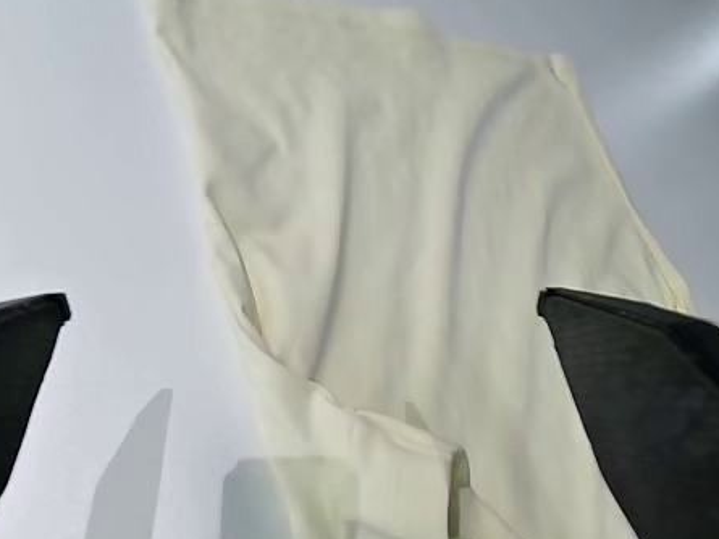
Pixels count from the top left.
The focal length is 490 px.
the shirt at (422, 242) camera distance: 26.4 centimeters.
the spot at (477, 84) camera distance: 36.0 centimeters.
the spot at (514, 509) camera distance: 20.8 centimeters.
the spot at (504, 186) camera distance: 31.7 centimeters.
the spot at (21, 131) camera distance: 19.9 centimeters.
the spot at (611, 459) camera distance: 7.7 centimeters.
